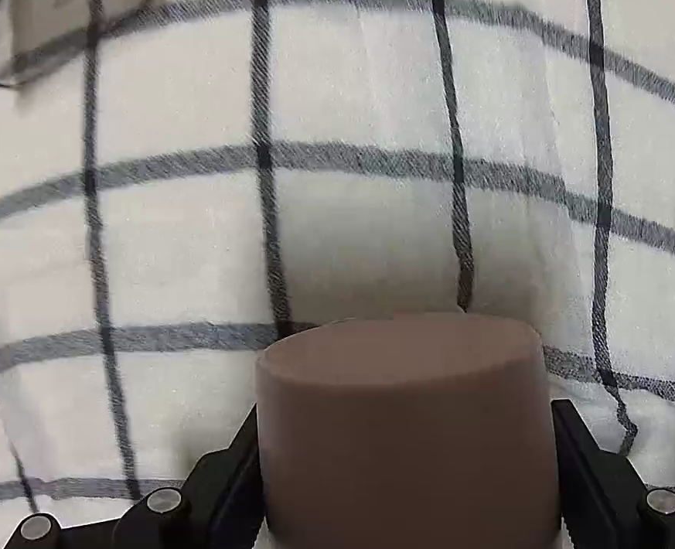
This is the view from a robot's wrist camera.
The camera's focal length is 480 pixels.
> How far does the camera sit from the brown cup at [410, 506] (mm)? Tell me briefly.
The z-distance from the camera to the brown cup at [410, 506] is 69 millimetres.
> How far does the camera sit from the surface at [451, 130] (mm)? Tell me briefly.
The z-distance from the camera to the surface at [451, 130] is 132 millimetres.
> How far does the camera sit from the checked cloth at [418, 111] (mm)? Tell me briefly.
The z-distance from the camera to the checked cloth at [418, 111] is 133 millimetres.
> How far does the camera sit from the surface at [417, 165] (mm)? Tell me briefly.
The z-distance from the camera to the surface at [417, 165] is 134 millimetres.
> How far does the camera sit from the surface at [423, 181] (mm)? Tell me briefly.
The z-distance from the camera to the surface at [423, 181] is 134 millimetres.
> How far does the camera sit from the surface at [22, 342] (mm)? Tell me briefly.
The z-distance from the camera to the surface at [22, 342] is 146 millimetres.
